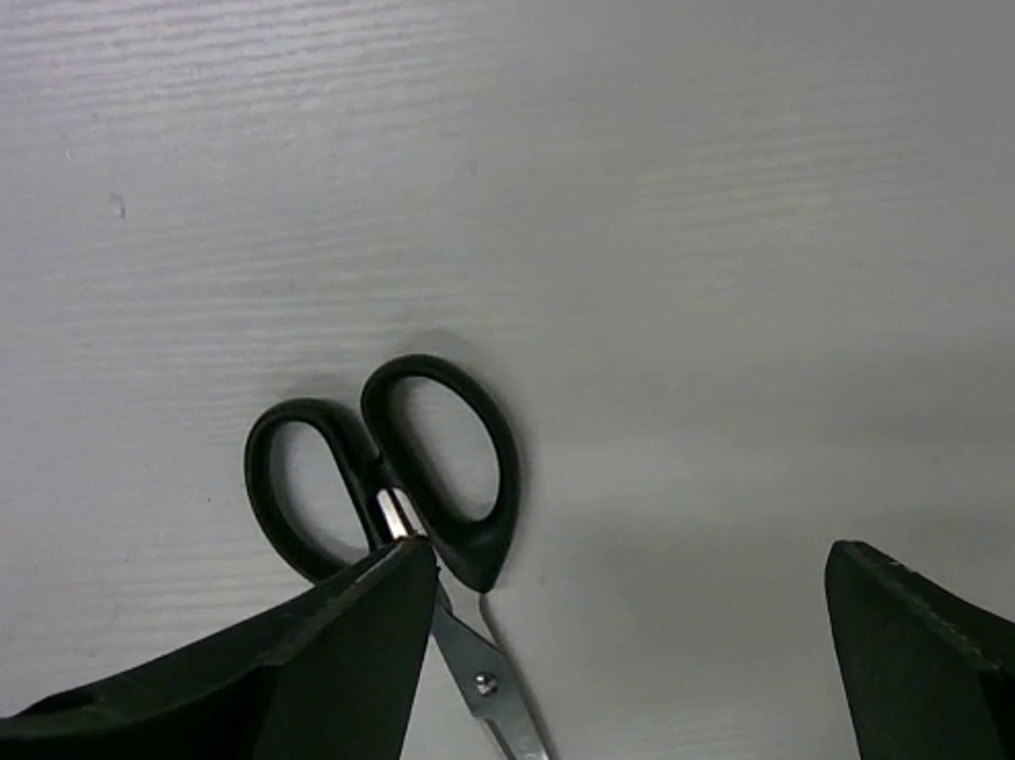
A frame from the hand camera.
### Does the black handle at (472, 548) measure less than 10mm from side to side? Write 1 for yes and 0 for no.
0

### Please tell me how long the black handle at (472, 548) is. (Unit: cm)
5.2cm

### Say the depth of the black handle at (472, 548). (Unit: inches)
7.8in

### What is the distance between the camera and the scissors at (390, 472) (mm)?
192mm

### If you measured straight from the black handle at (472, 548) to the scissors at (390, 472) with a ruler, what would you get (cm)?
2.7cm

